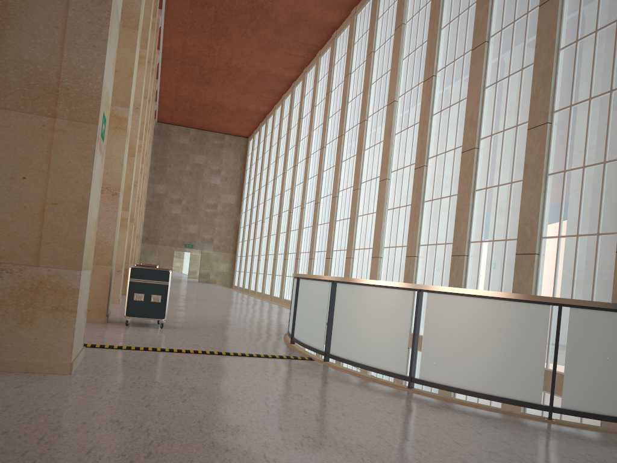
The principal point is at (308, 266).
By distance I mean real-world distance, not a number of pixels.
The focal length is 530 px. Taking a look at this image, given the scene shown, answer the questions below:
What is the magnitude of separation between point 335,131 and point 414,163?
11.4m

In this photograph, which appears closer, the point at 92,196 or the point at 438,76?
the point at 92,196

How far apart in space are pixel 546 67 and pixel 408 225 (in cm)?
832

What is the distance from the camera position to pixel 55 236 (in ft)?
24.2

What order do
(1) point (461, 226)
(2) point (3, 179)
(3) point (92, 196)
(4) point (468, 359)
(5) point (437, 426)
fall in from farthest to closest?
(1) point (461, 226), (4) point (468, 359), (3) point (92, 196), (2) point (3, 179), (5) point (437, 426)

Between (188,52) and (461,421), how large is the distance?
38405 millimetres

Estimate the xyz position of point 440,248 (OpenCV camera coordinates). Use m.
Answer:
(4.70, -0.65, 18.95)

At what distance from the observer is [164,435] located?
17.1ft

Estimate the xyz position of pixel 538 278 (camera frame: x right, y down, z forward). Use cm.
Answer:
(605, 32, 1403)

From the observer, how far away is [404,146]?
74.4 ft

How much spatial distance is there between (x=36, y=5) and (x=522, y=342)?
27.4 ft

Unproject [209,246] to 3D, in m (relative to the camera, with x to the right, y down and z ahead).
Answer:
(-11.34, -2.25, 61.36)

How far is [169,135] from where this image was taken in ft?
197

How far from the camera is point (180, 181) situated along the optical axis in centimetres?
6033

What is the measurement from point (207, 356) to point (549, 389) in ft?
28.0

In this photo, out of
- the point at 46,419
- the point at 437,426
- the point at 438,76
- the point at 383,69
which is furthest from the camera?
the point at 383,69

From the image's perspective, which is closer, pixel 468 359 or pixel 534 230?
pixel 468 359

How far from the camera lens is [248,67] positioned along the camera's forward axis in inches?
1609

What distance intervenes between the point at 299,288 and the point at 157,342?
11.8ft

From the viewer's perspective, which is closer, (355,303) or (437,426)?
(437,426)

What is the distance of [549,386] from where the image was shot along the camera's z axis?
43.2ft

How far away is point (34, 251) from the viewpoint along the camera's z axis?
7329 millimetres

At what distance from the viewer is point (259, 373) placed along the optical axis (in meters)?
8.98
